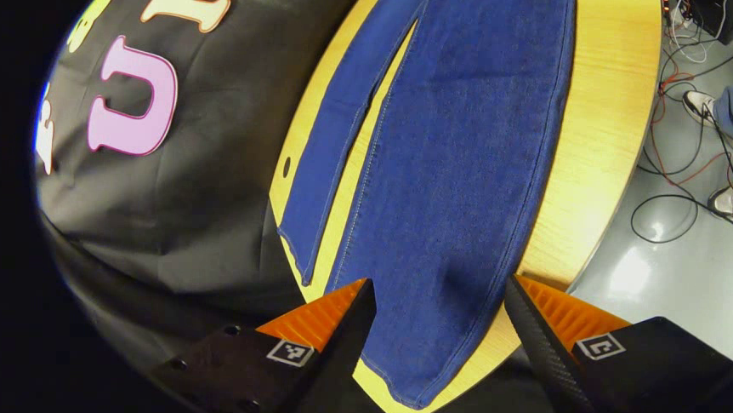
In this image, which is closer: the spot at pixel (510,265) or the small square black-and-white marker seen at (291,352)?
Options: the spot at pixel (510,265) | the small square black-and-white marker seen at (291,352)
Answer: the small square black-and-white marker seen at (291,352)
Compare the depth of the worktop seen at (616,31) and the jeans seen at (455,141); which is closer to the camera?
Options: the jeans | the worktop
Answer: the worktop
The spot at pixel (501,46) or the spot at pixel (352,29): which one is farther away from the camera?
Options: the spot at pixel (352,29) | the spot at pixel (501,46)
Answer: the spot at pixel (352,29)
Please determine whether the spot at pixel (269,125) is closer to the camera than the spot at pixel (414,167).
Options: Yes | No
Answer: No
